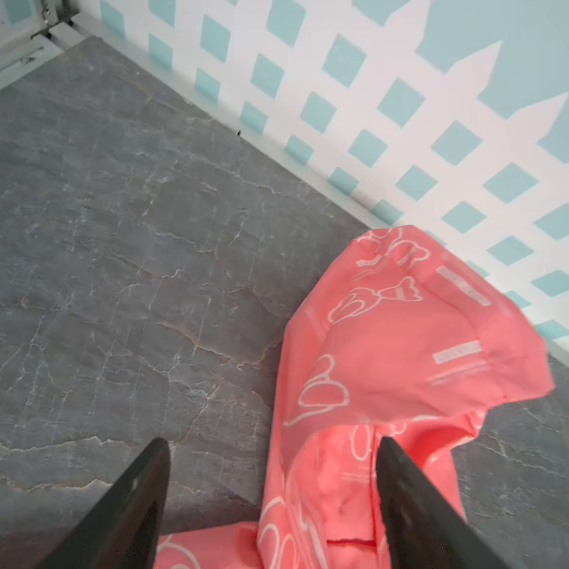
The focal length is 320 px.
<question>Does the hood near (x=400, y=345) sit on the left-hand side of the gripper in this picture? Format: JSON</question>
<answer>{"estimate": false}</answer>
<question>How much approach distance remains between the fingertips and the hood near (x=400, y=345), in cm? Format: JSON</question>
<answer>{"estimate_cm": 7.8}</answer>
